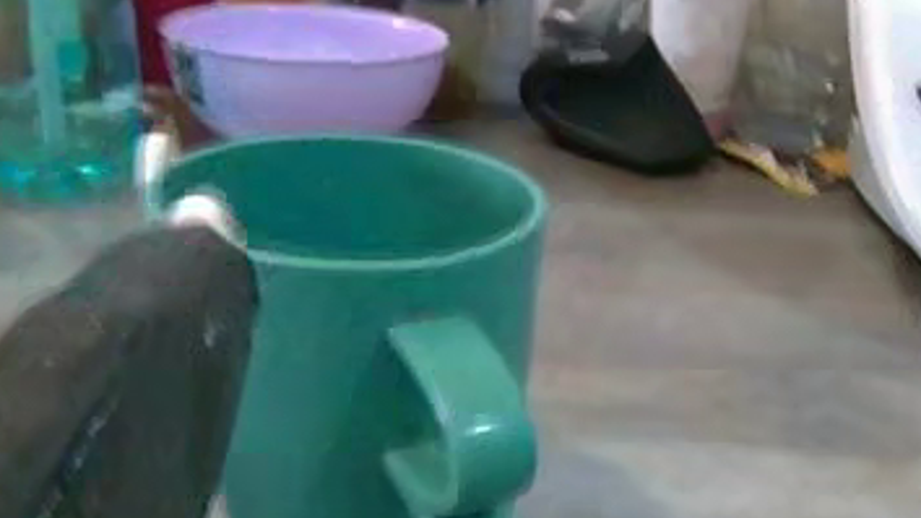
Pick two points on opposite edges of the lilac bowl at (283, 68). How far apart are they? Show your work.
Actual size ≈ 12.3 cm
Edges: (173, 68), (440, 68)
Size in pixels = 440 − 173 = 267 px
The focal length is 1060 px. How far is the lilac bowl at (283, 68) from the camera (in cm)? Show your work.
Distance = focal length × actual size / size in pixels = 1060 × 12.3 / 267 = 48.8 cm
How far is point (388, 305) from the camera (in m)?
0.186
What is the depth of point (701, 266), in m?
0.437
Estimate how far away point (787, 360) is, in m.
0.361
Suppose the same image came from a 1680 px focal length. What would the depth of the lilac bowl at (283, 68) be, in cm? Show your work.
Distance = focal length × actual size / size in pixels = 1680 × 12.3 / 267 = 77.4 cm
